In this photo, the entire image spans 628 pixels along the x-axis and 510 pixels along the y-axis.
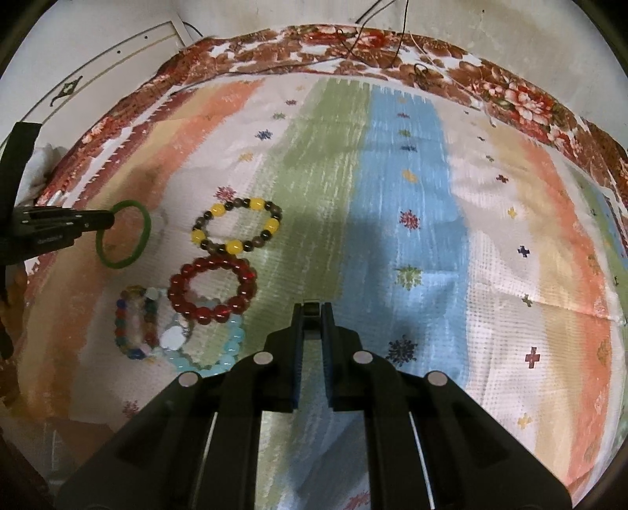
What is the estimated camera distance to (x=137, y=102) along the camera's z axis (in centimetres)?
44.6

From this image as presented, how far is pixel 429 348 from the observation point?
0.493 ft

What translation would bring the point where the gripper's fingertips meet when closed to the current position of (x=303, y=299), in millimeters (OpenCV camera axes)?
(-9, -2, 51)

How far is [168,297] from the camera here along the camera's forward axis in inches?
6.59

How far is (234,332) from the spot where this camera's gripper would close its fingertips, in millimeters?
73

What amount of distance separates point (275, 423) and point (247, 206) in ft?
0.634

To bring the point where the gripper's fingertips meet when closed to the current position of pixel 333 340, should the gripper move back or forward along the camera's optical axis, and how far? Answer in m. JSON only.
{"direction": "back", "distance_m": 0.047}

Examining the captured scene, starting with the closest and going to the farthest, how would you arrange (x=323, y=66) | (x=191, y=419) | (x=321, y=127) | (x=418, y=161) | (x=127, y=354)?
(x=191, y=419) → (x=127, y=354) → (x=418, y=161) → (x=321, y=127) → (x=323, y=66)

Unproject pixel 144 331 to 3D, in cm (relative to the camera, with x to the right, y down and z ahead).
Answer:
(-14.4, 6.6, 16.0)

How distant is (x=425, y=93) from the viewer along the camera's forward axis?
1.255 ft

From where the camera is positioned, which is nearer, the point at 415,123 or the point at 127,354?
the point at 127,354

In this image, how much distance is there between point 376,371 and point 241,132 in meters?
0.339

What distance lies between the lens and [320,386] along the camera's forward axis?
14.6cm

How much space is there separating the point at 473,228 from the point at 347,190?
13.5cm

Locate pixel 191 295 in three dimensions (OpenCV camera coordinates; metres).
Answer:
(-0.103, 0.036, 0.182)

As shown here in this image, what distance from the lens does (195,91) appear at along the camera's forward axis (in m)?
0.429

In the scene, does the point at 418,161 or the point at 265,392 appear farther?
the point at 418,161

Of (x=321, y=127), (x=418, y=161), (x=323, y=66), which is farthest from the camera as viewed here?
(x=323, y=66)

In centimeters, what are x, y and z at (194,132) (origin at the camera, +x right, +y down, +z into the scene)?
(-19.3, -19.6, 31.8)

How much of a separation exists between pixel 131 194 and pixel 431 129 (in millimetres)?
449

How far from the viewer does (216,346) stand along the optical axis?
0.161m

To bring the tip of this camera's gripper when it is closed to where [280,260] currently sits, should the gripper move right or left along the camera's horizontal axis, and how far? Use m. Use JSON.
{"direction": "left", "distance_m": 0.029}

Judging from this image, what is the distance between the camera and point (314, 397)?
0.142m

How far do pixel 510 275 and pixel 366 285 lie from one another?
149 mm

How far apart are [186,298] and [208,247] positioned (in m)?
0.050

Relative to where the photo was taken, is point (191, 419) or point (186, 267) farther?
point (186, 267)

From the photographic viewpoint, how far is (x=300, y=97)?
35.6cm
